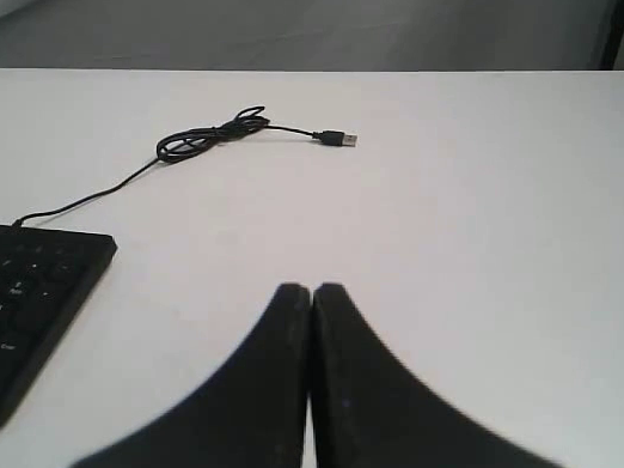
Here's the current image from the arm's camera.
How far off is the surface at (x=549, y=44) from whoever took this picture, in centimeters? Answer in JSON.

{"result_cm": 104.3}

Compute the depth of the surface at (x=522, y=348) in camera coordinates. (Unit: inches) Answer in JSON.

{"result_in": 12.8}

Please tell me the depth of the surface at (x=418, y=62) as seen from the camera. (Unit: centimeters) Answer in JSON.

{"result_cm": 106.8}

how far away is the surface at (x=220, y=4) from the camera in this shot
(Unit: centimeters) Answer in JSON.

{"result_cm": 98.9}

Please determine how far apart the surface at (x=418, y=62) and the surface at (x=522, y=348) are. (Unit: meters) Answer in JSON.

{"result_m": 0.836}

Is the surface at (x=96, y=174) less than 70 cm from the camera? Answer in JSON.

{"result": true}

